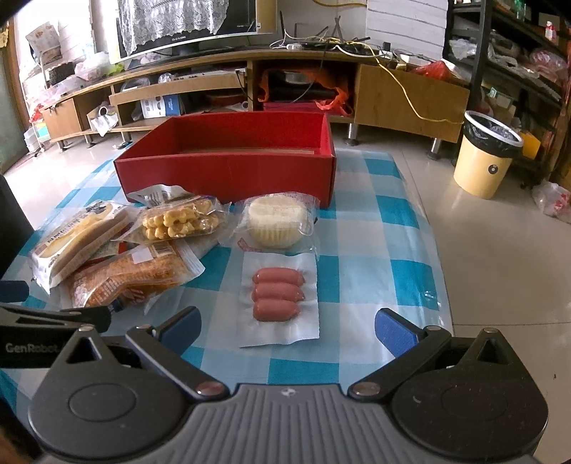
Looking through the camera, the yellow bin is about 69 cm away.
A gripper closing on the white packet at (254,332) needs an opening of about 7 cm.
A straight line from the red box at (231,157) to the yellow bin at (486,155) would be 88 cm long.
